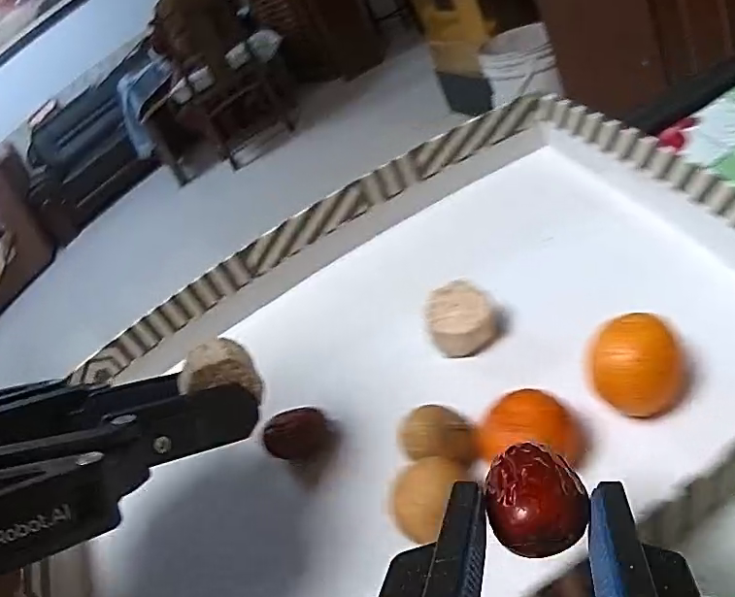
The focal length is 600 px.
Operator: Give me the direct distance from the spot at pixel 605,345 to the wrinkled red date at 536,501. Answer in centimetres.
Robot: Estimated: 8.7 cm.
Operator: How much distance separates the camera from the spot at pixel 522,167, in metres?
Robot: Roughly 0.318 m from the viewpoint.
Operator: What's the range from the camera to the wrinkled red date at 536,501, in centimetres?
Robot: Depth: 10.6 cm.
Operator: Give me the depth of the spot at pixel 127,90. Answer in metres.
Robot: It's roughly 3.293 m from the lens.
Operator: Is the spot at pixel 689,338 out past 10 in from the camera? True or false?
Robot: False
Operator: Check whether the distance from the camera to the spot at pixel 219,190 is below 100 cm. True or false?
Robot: False
